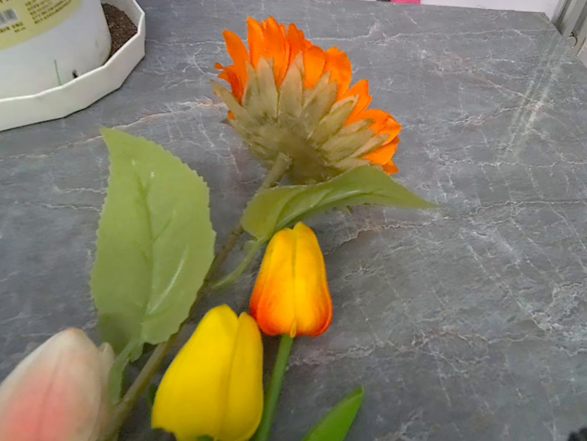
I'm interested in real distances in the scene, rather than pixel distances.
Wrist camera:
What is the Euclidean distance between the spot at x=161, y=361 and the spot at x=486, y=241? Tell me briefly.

Roughly 162 mm.

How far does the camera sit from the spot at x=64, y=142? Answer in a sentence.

I'd say 259 mm.

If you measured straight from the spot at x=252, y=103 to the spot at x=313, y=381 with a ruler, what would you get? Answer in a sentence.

That's roughly 119 mm.

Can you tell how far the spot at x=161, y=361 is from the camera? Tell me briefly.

Approximately 160 mm.

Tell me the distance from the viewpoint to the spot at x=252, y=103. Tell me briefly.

Close to 196 mm.

